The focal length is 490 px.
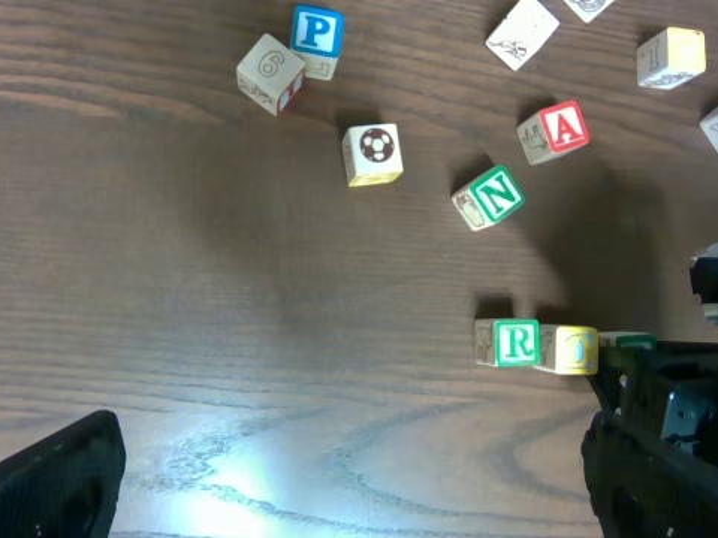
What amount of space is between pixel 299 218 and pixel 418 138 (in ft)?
0.33

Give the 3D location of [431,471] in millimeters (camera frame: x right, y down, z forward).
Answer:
(47, 133, 319)

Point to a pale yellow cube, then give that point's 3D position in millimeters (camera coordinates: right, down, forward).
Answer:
(570, 351), at (134, 53, 310)

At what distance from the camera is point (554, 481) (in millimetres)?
335

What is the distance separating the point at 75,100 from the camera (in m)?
0.29

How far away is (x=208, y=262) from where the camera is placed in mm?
302

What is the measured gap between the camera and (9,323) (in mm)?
277

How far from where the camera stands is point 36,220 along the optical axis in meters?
0.28

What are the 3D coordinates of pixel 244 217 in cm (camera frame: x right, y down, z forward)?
(-7.3, -3.3, 30.8)

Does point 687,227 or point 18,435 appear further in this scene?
point 687,227

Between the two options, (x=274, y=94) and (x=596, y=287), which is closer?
(x=274, y=94)

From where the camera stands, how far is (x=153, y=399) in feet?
0.95

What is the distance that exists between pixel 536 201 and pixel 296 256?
0.17 m

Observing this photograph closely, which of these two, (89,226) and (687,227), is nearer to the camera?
(89,226)

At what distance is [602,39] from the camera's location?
367mm

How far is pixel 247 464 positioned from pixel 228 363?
6.3 centimetres

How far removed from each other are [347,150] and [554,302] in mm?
179

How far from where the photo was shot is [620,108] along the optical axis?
36.6 cm
